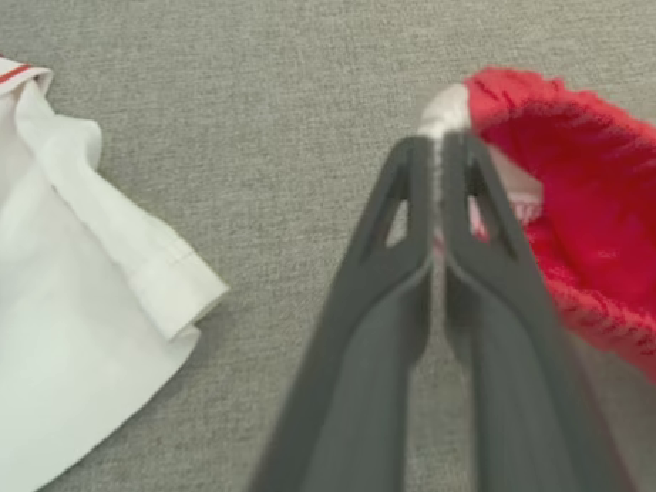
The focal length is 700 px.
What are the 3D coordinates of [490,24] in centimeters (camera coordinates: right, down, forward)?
(5.9, -8.0, 24.0)

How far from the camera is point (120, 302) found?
0.175 m

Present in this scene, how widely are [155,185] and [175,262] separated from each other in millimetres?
52

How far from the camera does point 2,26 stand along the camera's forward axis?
259 millimetres

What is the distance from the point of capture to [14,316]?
0.181 metres

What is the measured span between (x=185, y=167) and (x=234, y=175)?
0.051 ft

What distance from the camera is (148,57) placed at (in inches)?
9.55

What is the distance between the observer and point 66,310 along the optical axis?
17.9 cm

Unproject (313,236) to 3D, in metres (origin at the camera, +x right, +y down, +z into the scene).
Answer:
(-0.004, -0.003, 0.200)

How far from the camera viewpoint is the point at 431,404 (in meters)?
0.168

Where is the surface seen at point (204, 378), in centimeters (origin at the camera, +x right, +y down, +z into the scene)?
(-3.0, 3.2, 18.4)

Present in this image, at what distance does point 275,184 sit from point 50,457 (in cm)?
8.8

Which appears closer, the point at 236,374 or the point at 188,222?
the point at 236,374

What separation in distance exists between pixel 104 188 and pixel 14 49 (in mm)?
110

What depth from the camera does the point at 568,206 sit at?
14.3 cm

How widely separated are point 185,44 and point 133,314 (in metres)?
0.112

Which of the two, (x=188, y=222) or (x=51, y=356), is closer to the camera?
(x=51, y=356)

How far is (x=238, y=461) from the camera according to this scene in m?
0.174

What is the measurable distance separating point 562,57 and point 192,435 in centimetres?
16.4

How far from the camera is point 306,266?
19.5 centimetres
